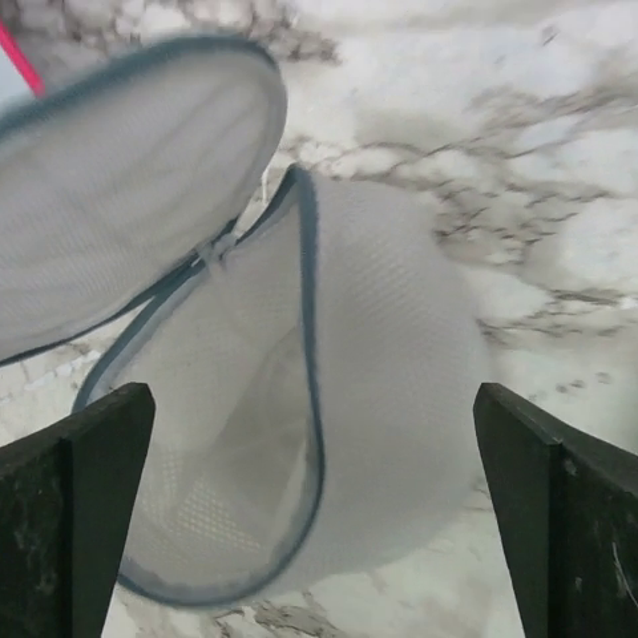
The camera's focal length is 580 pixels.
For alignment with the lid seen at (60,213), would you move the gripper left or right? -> Left.
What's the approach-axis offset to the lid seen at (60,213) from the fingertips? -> 40 mm.
